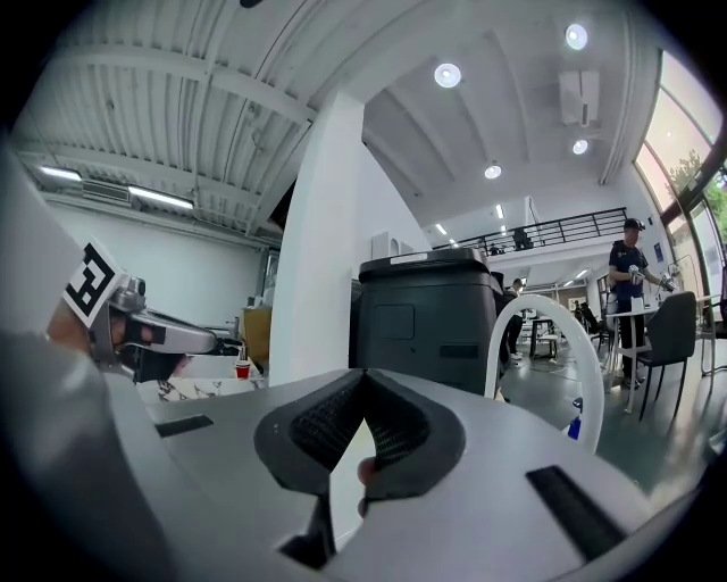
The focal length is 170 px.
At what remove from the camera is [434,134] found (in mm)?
3367

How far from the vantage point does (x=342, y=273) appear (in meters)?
0.67

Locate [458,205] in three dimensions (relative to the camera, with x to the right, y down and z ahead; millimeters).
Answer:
(3162, -2756, 5096)

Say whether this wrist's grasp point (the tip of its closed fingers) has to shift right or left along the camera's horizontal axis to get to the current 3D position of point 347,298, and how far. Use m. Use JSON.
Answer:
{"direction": "left", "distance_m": 0.065}

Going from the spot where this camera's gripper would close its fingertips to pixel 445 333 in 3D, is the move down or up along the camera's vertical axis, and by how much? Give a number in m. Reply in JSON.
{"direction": "down", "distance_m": 0.100}

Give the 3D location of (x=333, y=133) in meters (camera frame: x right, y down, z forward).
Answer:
(-0.162, -0.785, 0.702)

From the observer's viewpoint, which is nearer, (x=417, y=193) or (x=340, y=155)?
(x=340, y=155)

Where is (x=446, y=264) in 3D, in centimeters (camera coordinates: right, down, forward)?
(27.6, -7.5, 54.4)

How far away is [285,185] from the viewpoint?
1930mm

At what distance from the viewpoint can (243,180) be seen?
2.03m

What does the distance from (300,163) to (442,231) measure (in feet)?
19.05

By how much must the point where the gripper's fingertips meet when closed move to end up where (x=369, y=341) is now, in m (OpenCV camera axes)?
(0.025, 0.165, 0.552)

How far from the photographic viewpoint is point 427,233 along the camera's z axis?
6280 mm

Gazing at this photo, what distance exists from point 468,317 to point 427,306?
0.458 ft

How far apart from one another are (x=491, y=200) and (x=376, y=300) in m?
6.21

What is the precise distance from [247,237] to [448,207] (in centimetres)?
604.4

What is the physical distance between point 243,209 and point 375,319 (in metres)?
3.53

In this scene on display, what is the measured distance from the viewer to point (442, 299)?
1.793ft

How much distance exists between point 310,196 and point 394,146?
191.34 inches

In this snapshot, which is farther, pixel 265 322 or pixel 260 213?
pixel 260 213

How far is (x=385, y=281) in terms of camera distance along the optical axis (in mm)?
673

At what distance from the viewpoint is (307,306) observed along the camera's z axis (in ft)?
1.79

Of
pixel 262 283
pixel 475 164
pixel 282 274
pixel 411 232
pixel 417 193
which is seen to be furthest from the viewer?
pixel 417 193

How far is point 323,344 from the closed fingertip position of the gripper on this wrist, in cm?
50.9

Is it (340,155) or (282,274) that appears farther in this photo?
(340,155)

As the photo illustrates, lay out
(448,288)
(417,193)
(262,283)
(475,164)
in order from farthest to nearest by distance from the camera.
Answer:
(417,193) > (475,164) > (262,283) > (448,288)

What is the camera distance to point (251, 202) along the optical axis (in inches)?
92.75
